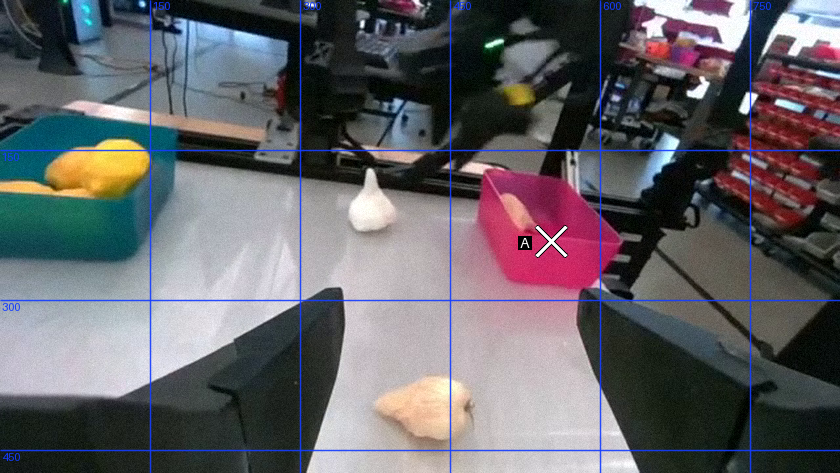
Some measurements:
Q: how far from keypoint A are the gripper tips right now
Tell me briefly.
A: From the fingertips, the distance to keypoint A comes to 36.8 cm.
